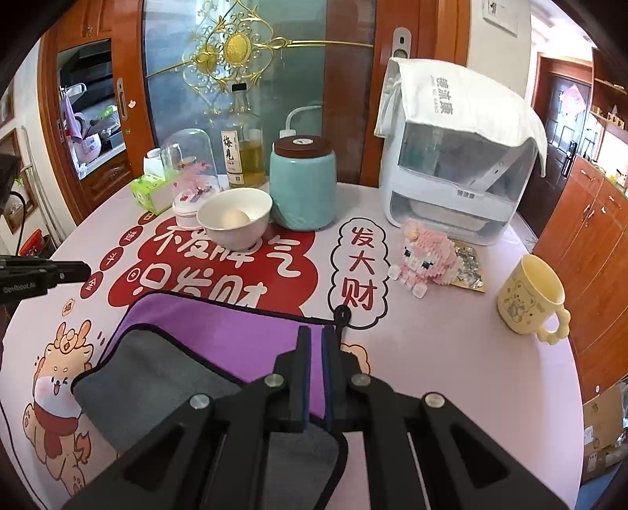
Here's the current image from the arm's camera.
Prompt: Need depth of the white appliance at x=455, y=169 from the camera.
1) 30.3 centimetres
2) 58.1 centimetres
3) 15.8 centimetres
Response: 1)

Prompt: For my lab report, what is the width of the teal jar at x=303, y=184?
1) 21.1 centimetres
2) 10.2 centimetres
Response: 2)

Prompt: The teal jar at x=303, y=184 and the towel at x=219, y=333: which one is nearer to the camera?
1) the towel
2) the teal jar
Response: 1)

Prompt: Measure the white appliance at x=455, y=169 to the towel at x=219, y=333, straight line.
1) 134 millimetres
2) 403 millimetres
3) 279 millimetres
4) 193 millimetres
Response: 2)

